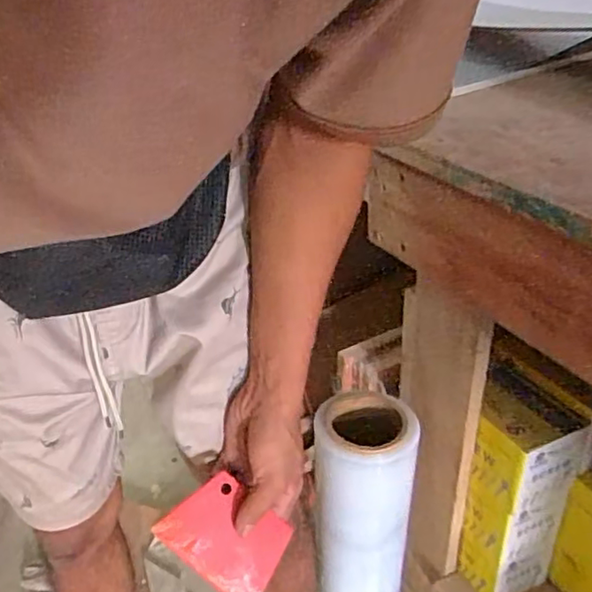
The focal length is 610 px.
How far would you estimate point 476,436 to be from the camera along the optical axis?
714mm

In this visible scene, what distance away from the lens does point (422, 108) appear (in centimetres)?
36.6

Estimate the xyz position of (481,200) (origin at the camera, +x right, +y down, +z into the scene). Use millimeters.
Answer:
(145, -75, 506)

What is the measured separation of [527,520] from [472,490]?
6.6cm

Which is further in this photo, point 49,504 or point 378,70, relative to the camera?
point 49,504

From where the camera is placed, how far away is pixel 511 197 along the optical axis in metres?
0.47

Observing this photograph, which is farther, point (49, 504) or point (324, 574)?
point (324, 574)

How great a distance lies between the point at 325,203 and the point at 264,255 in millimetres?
70

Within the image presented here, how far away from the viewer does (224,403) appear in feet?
1.81

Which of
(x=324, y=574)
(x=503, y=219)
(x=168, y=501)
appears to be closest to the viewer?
(x=503, y=219)

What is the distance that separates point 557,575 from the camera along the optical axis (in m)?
0.84

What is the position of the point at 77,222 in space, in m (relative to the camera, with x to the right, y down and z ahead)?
(-0.118, -0.040, 0.318)

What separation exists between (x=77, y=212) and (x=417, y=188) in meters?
0.35

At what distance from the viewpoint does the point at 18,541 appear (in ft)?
3.77

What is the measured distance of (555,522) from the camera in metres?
0.79

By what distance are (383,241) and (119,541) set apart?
495mm

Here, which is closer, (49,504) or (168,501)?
(49,504)

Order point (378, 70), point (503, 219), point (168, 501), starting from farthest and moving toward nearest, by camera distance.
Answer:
point (168, 501) > point (503, 219) > point (378, 70)

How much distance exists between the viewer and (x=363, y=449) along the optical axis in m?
0.67

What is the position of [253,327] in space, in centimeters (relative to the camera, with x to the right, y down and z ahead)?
(-3.8, 2.8, 52.0)

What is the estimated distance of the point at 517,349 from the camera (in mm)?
758

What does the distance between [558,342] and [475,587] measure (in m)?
0.48

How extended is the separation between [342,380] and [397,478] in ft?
0.72
